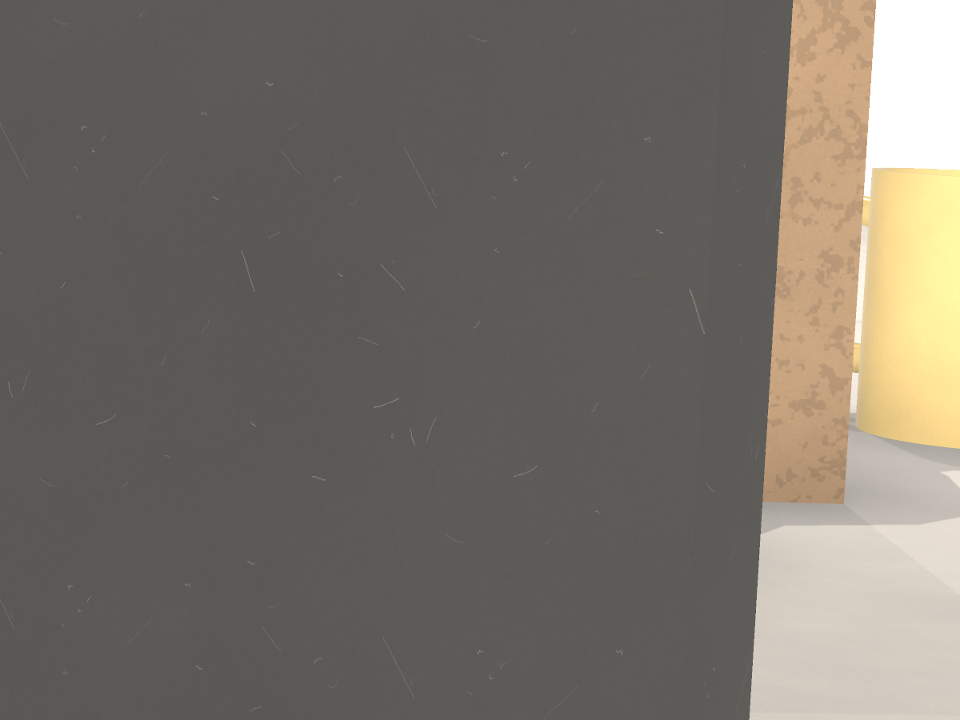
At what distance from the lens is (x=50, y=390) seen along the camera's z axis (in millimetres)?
285

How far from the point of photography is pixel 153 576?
11.05 inches

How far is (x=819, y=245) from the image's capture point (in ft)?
2.142

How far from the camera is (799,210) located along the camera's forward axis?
651mm

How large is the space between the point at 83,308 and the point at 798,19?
15.49 inches

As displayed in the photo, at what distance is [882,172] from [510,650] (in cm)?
55.6

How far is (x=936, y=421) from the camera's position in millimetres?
780

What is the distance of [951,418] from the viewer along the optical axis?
2.551ft

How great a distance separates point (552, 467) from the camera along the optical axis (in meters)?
0.258

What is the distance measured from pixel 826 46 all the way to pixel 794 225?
0.153 feet

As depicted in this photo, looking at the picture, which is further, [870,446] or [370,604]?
[870,446]

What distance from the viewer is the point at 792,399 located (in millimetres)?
657

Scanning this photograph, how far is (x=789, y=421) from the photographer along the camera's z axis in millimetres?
657

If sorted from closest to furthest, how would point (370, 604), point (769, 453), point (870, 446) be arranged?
point (370, 604), point (769, 453), point (870, 446)

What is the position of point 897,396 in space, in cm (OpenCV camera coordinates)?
(13.1, 1.1, 78.9)

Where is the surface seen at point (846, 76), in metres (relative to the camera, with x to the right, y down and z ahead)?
(0.095, -0.073, 0.649)

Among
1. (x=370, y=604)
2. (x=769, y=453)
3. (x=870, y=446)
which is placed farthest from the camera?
(x=870, y=446)

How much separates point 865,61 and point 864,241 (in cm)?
123.8

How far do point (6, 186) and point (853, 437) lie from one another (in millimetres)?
537

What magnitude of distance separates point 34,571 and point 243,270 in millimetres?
45

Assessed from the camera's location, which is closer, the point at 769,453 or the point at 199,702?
the point at 199,702

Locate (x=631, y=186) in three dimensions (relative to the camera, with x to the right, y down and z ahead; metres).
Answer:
(0.015, -0.017, 0.251)

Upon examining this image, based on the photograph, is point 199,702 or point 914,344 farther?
point 914,344
